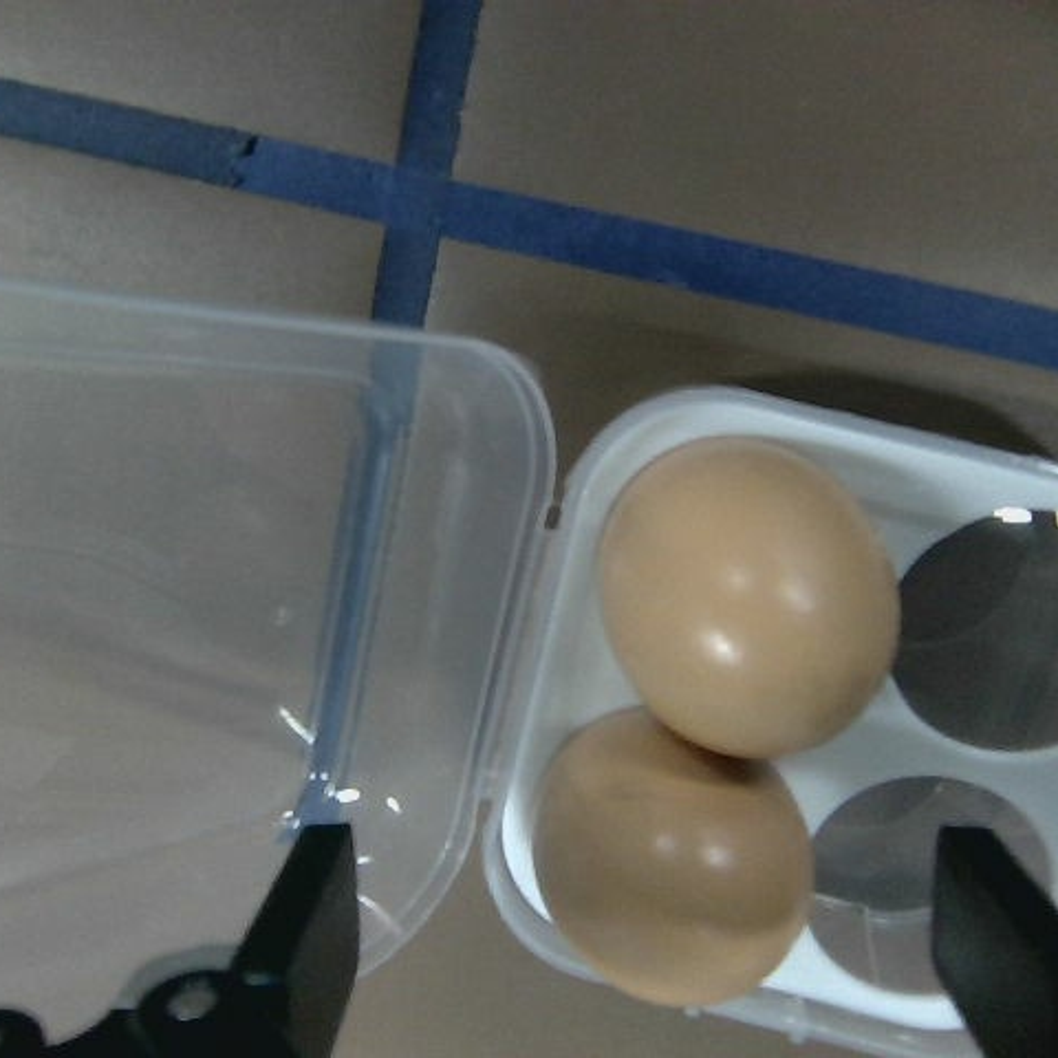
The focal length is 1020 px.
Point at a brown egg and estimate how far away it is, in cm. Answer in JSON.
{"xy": [673, 854], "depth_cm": 14.4}
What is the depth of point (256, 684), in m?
0.207
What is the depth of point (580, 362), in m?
0.187
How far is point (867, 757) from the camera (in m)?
0.168
